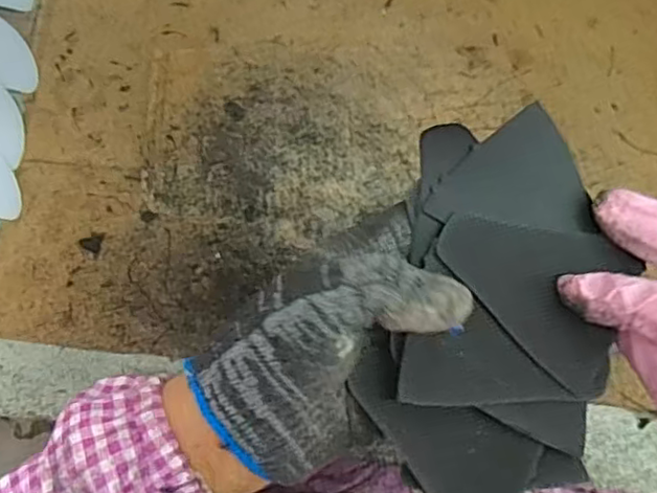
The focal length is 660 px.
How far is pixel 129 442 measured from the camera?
253 mm

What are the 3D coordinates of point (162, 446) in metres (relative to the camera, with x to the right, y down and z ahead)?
(-0.065, 0.077, 0.253)

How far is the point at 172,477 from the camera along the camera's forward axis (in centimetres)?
25.4

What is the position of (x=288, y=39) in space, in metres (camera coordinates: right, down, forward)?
(-0.032, -0.160, 0.500)

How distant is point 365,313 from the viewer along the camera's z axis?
0.793ft

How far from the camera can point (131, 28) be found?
49.4 cm

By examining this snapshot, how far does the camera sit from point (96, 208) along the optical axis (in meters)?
0.453

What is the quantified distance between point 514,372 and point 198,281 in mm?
240

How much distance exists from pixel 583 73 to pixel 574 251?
0.288 meters

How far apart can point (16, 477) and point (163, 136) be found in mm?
264

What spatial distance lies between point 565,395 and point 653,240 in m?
0.065

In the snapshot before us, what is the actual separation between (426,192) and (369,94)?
0.230 metres

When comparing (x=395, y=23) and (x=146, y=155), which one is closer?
(x=146, y=155)

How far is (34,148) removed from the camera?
46.4 centimetres

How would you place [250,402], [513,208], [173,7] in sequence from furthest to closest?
[173,7]
[513,208]
[250,402]

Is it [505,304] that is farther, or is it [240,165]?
[240,165]

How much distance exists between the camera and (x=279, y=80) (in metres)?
0.484

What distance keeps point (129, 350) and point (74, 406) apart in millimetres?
160

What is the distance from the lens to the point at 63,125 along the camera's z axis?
471mm

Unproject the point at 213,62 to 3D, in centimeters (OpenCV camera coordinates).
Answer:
(-8.7, -13.9, 48.4)

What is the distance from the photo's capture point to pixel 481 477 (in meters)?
0.255

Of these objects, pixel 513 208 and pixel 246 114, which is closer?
pixel 513 208

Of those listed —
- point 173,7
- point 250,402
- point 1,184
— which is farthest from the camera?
point 173,7
